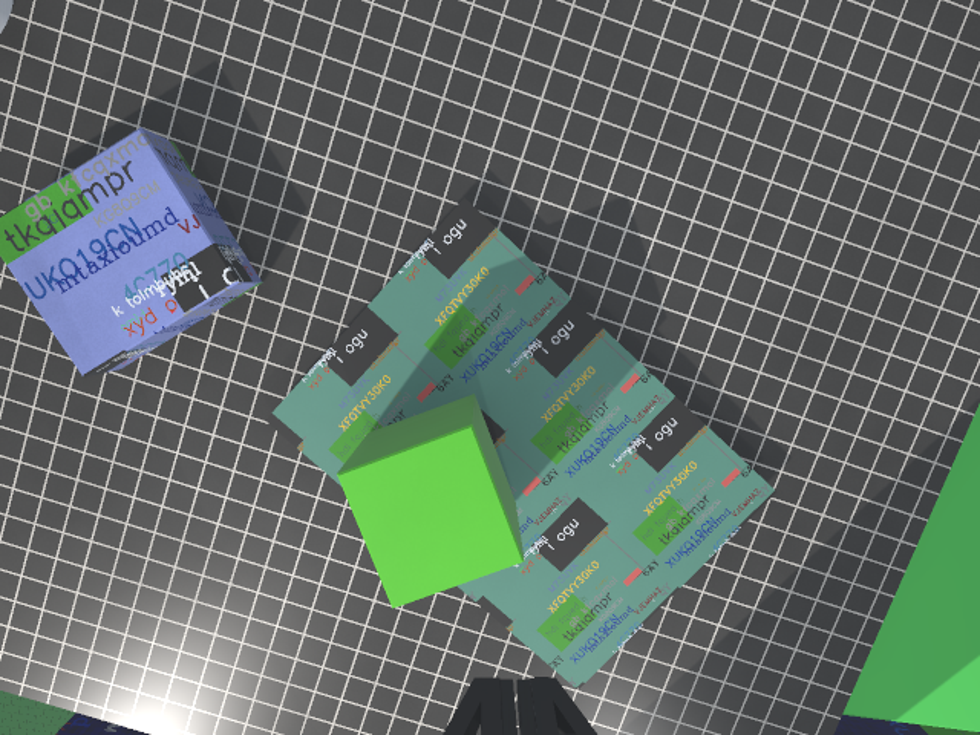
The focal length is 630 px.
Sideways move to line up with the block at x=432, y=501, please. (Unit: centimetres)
left 2.1 centimetres
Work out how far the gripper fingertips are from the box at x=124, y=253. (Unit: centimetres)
20.3 centimetres
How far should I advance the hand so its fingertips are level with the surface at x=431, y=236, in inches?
5.6 inches
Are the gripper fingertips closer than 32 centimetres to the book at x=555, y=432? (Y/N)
Y
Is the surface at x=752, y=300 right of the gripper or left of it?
right
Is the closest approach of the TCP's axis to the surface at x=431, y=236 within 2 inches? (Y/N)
N
